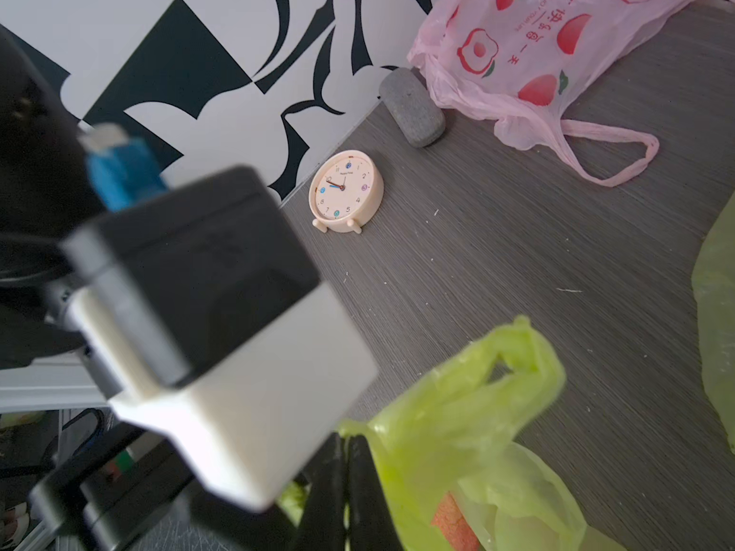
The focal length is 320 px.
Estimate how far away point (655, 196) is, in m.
0.335
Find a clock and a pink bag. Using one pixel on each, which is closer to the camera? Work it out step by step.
Clock: pixel (346, 185), depth ≈ 51.5 cm
Pink bag: pixel (515, 42), depth ≈ 44.9 cm
Comparison: 44.9 < 51.5
Closer to the camera: pink bag
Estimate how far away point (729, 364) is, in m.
0.258
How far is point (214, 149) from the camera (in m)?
0.553
